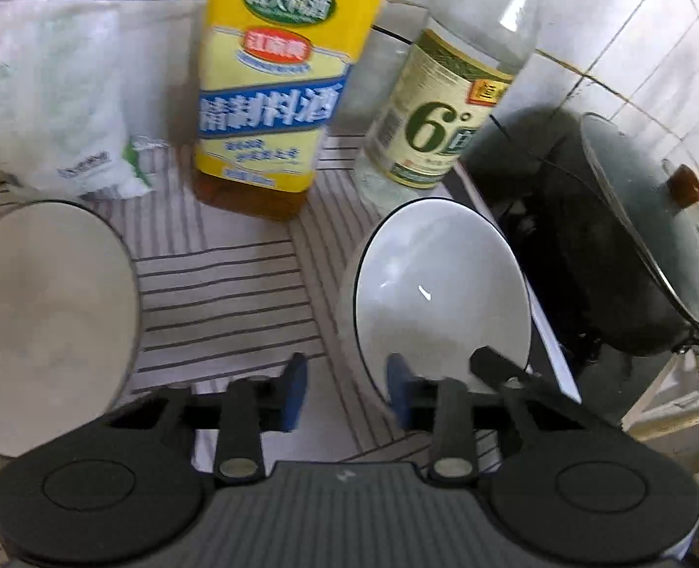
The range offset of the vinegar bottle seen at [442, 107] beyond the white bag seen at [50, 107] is 67 mm.
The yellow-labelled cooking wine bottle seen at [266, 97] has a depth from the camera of 153 mm.
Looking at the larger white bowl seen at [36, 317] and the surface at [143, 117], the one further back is the surface at [143, 117].
